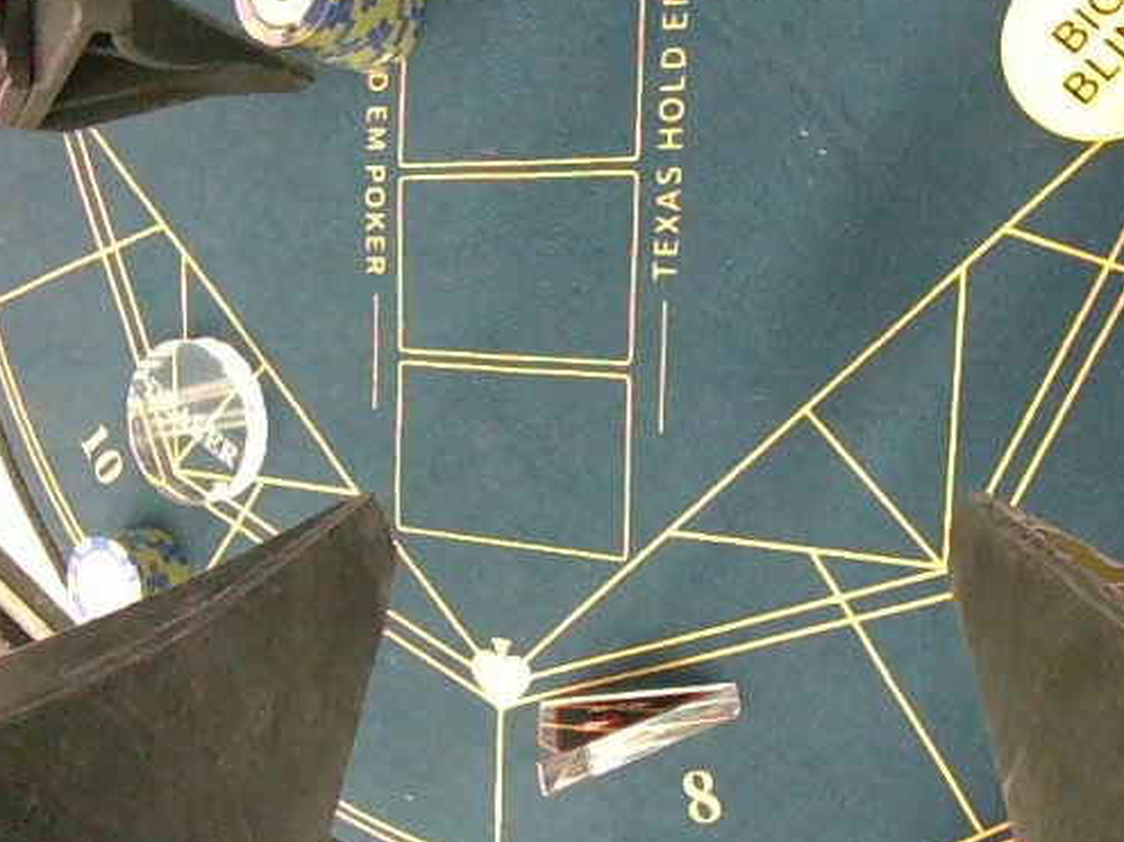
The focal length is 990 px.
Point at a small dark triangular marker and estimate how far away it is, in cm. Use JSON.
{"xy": [600, 729], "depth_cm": 29.1}
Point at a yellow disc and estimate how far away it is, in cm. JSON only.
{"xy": [1113, 7], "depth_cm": 24.5}
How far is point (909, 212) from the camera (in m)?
0.273
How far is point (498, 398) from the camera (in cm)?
32.8
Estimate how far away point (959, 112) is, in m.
0.265
